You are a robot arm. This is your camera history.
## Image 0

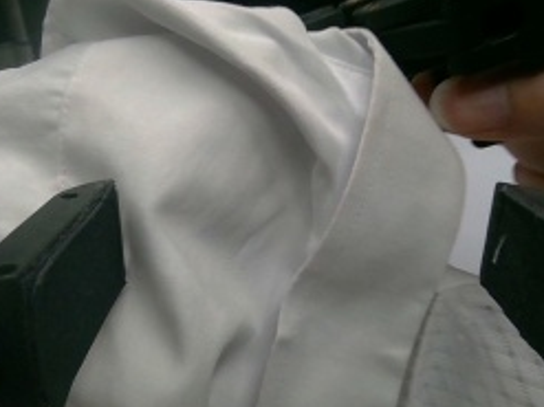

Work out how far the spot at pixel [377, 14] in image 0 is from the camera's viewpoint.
Roughly 5.2 in
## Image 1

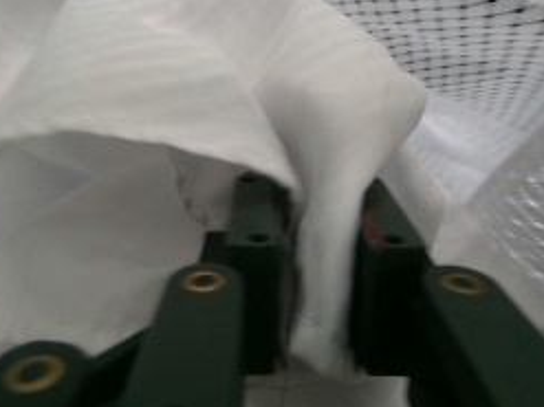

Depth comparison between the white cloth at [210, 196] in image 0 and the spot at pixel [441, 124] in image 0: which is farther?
The spot at pixel [441, 124] in image 0
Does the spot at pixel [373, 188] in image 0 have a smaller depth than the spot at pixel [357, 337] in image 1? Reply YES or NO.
NO
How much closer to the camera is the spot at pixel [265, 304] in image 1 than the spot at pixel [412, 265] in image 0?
2.2 in
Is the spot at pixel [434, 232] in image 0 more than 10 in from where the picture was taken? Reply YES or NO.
NO
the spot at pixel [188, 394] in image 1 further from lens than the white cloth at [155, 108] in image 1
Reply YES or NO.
NO
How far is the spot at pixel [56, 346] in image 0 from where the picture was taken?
Roughly 2.8 in
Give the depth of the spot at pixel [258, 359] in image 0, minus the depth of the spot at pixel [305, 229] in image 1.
1.2 in
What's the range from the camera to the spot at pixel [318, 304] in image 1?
Roughly 3.3 in
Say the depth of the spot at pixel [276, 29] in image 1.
Roughly 4.3 in
